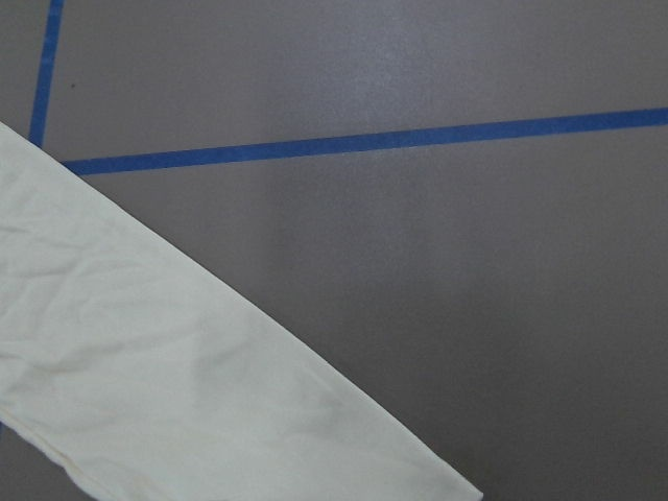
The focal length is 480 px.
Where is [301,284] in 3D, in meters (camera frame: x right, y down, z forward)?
(-0.018, 0.019, 0.255)

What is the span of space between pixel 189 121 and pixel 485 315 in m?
0.201

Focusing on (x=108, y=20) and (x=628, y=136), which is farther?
(x=108, y=20)

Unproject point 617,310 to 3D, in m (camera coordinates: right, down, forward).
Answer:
(0.137, 0.030, 0.234)

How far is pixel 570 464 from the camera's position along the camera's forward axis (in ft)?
0.719

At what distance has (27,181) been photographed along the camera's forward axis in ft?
0.945

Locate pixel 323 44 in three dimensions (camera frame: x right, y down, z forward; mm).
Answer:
(-7, -124, 293)

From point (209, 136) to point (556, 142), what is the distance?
19.5cm

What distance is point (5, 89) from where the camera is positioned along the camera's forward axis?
1.016ft

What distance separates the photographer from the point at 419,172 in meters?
0.264

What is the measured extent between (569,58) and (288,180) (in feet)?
0.566

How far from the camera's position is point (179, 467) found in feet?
0.764

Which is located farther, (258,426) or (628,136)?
(628,136)

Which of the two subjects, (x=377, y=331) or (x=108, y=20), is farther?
(x=108, y=20)

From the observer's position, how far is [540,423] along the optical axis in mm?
225

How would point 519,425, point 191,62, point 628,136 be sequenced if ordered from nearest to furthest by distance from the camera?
point 519,425, point 628,136, point 191,62

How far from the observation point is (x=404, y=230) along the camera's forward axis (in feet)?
0.842

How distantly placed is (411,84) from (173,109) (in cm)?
14.3

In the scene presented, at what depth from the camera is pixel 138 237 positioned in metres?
0.272

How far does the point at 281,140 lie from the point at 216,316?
0.106 metres

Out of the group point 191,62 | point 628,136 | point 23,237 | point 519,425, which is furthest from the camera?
point 191,62

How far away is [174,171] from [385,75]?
13.5 cm

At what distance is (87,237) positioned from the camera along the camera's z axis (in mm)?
275
